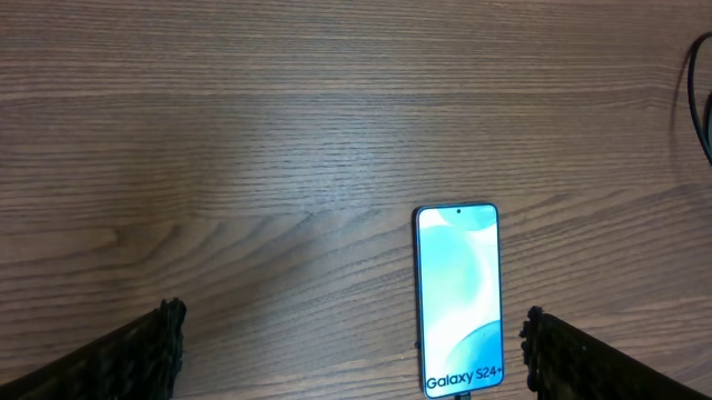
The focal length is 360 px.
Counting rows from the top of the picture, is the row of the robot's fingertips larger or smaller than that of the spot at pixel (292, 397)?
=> Smaller
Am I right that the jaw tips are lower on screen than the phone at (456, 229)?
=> Yes
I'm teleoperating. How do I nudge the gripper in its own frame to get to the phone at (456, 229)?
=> 8.2 centimeters to the right, 7.9 centimeters down, 18.5 centimeters forward
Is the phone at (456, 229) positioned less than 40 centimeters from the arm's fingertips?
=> Yes
